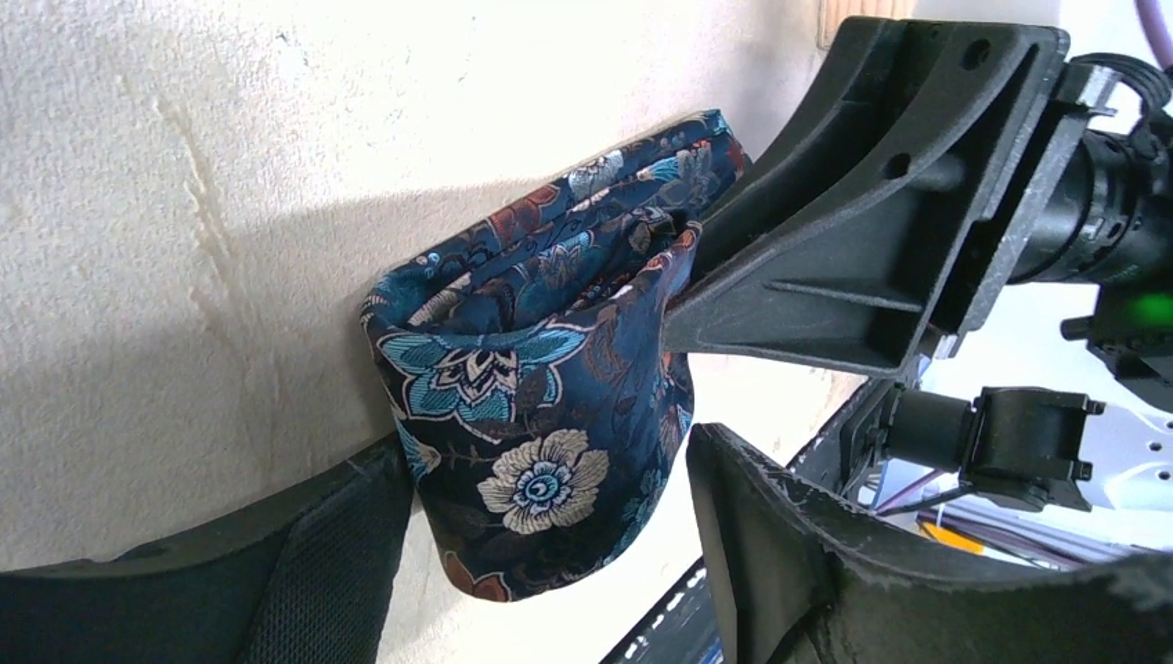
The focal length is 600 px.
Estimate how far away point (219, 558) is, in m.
0.071
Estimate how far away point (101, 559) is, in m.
0.105
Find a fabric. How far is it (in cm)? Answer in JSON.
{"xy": [540, 393], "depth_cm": 11.6}
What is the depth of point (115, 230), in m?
0.098
